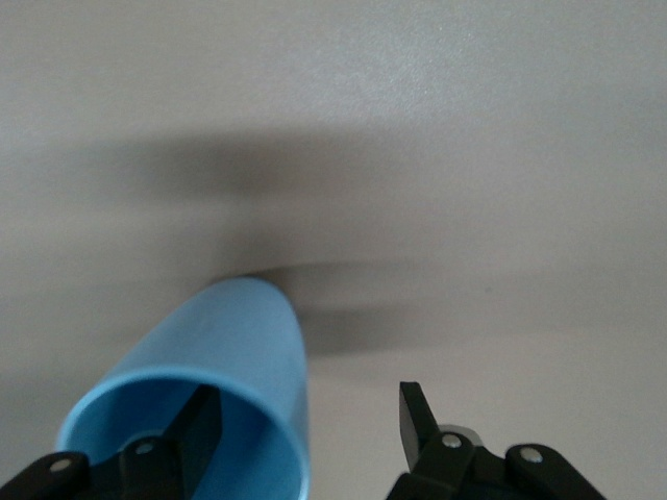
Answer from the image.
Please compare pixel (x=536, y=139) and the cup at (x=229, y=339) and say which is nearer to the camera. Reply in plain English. The cup at (x=229, y=339).
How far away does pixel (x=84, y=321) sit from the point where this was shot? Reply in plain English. The depth is 0.223 m.
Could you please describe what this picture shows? A blue cup sits on a plain pale surface with one black gripper finger reaching into its open end and another finger off to its right.
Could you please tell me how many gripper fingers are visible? Two gripper fingers.
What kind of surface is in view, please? It is a plain, smooth, light grey surface with soft shadows on it.
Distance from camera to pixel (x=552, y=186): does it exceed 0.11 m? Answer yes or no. Yes
